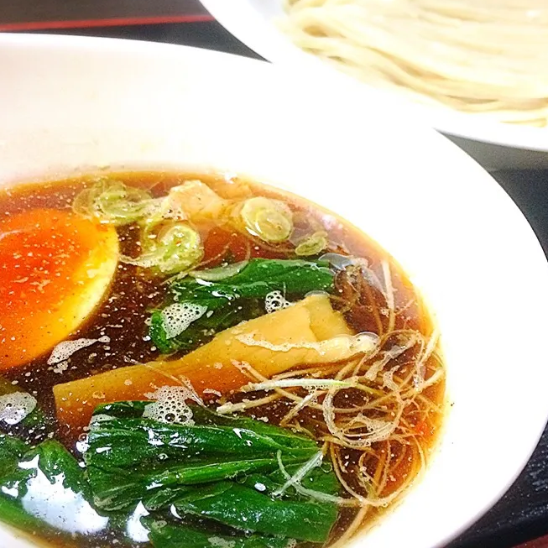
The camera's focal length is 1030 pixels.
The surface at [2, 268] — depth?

28 cm

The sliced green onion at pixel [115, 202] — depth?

30 cm

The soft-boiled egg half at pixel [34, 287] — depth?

28 cm

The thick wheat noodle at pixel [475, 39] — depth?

38 cm

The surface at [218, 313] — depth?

27 cm

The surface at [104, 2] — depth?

41 cm

